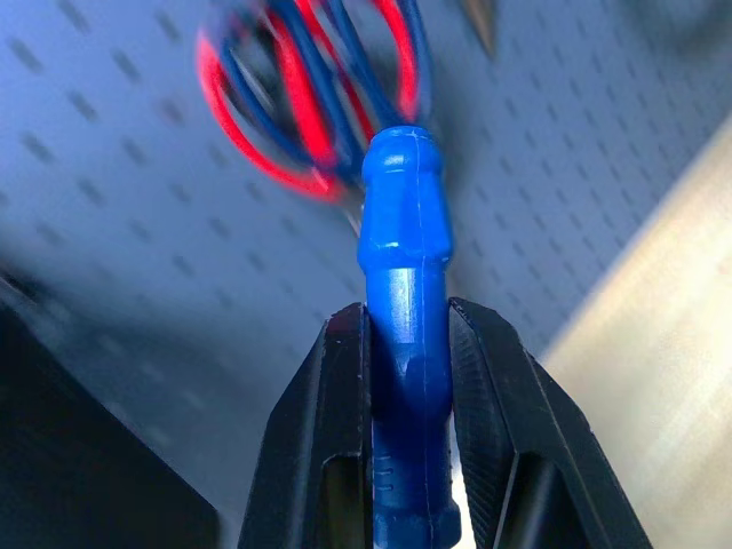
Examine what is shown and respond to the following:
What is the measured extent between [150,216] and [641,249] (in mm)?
317

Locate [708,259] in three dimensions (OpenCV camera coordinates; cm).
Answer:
(22.0, -1.0, 28.1)

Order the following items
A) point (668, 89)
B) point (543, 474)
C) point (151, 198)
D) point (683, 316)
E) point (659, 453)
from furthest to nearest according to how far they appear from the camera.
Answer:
point (668, 89) → point (683, 316) → point (659, 453) → point (151, 198) → point (543, 474)

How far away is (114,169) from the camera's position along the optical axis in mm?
175

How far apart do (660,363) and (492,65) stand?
0.196 meters

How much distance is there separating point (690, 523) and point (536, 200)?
18.4 centimetres

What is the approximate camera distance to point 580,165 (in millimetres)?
288

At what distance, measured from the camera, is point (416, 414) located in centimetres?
8.9

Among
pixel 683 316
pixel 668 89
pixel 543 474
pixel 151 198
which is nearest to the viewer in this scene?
pixel 543 474

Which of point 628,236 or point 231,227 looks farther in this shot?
point 628,236

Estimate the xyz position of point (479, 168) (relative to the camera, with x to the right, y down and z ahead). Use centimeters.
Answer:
(6.5, -6.0, 25.0)

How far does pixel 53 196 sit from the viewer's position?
0.560 ft

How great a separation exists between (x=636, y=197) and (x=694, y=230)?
0.043m

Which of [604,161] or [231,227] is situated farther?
[604,161]

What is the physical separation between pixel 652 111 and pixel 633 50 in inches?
1.89

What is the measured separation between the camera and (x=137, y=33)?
0.532ft

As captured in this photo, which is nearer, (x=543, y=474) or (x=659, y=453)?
(x=543, y=474)

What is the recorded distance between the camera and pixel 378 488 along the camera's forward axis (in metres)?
0.092

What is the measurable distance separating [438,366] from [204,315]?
14.7 cm

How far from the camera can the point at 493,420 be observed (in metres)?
0.066

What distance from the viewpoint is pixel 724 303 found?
0.845 feet

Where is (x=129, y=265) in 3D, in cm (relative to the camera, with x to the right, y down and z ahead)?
(-9.9, -0.4, 18.9)

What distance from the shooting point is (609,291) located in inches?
12.34
